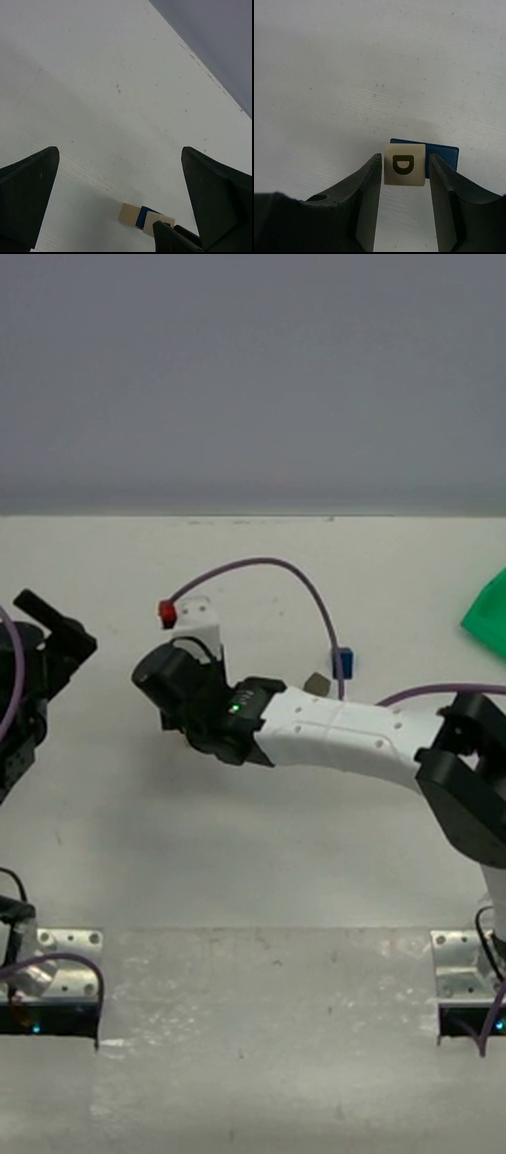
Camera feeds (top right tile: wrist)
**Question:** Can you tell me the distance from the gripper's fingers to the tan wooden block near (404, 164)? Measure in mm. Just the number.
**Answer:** 7

